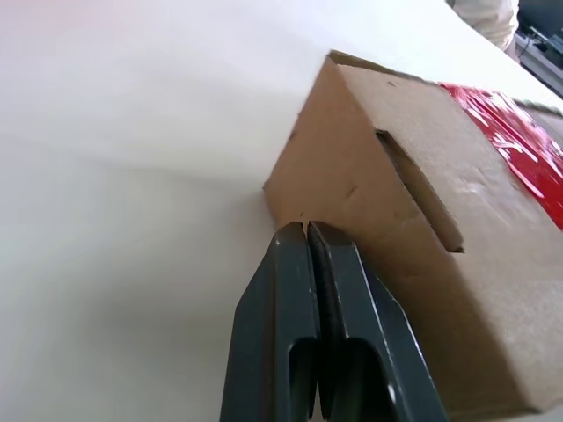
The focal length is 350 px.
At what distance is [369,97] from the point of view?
9.7 centimetres

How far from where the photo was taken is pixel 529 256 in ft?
0.28

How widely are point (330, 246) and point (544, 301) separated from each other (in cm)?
5.0

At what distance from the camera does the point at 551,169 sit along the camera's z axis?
129mm

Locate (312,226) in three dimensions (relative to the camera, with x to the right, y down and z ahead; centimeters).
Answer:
(0.9, 0.4, 9.1)

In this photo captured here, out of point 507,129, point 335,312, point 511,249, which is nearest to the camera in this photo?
point 335,312

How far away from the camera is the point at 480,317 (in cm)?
6.7

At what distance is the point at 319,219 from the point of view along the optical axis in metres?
0.11

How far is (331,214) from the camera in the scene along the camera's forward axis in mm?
101

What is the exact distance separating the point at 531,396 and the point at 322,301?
4.0cm

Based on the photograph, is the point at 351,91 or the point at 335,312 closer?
the point at 335,312

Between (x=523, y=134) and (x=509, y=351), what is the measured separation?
0.11 m

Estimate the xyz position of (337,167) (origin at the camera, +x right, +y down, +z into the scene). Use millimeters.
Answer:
(16, -13, 99)

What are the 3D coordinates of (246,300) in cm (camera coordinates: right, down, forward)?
(-0.6, 1.7, 6.6)

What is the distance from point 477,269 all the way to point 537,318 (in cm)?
1.6

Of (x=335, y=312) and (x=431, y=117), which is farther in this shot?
(x=431, y=117)

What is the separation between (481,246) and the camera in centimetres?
7.9

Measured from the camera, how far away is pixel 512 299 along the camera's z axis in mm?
73

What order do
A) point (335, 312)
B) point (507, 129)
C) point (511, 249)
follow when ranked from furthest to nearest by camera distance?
point (507, 129) → point (511, 249) → point (335, 312)

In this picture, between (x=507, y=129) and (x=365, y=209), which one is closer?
(x=365, y=209)

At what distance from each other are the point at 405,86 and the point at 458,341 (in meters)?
0.08

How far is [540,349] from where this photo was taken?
67mm
